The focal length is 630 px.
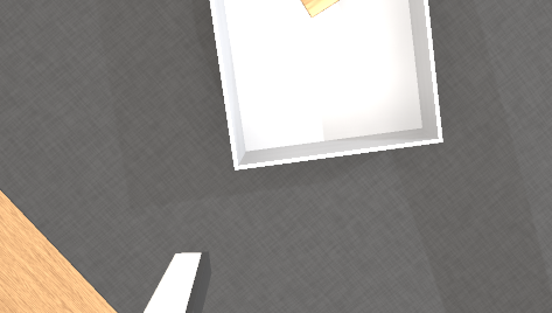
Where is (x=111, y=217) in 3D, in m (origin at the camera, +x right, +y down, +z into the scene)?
(-0.120, 0.045, 0.487)

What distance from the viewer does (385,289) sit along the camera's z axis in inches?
19.23

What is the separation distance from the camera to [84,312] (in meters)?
1.394

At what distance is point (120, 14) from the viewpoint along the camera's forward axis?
0.461m

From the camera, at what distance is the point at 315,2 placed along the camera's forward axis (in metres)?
0.432

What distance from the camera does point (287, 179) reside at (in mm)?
477

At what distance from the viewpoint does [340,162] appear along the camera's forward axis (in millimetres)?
473

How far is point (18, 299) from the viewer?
4.575 ft

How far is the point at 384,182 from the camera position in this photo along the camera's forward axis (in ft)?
1.556

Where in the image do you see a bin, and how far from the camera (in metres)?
(346, 48), 0.455 metres

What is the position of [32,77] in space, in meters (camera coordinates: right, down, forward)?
(-0.172, -0.057, 0.472)
